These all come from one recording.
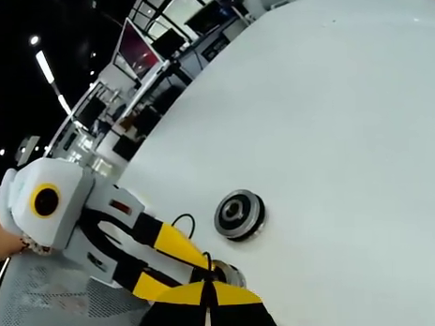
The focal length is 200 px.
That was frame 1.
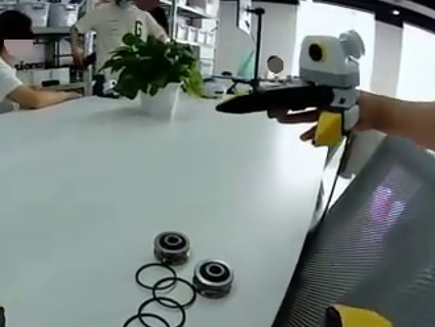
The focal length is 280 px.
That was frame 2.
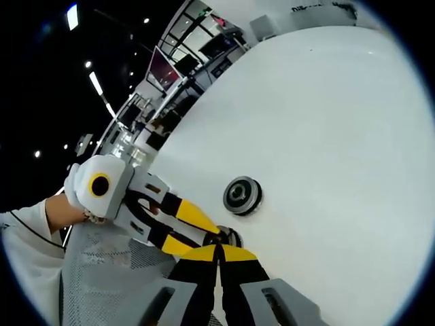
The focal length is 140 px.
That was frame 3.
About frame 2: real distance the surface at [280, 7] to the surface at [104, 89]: 5214 mm
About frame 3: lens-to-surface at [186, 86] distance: 652 mm
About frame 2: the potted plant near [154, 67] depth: 896 mm
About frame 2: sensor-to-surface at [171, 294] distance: 250 mm
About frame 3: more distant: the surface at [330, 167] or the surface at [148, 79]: The surface at [148, 79]
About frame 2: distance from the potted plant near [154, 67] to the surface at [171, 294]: 808 mm
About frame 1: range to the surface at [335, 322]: 70 mm
